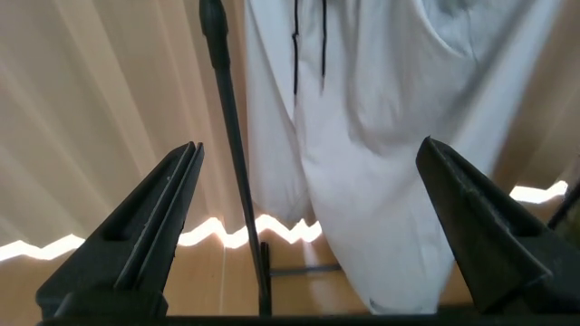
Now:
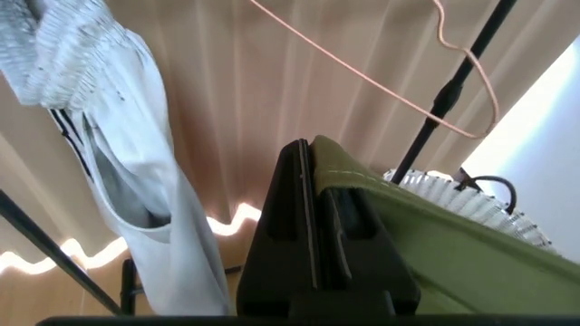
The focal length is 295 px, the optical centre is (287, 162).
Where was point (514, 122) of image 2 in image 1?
out of view
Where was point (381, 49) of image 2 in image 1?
out of view
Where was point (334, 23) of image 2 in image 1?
out of view
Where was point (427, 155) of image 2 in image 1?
out of view
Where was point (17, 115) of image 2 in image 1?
hidden
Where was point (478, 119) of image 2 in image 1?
out of view
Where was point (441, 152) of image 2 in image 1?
out of view
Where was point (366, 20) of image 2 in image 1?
out of view
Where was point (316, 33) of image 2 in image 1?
out of view
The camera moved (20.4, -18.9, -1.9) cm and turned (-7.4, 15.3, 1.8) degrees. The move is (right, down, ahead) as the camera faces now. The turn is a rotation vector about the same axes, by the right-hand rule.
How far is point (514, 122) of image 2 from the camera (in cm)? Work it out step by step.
In image 1: out of view, so can't triangulate
Depth by eye ≈ 115.7 cm
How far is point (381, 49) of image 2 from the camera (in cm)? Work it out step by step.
In image 1: out of view, so can't triangulate
Depth by eye ≈ 67.7 cm
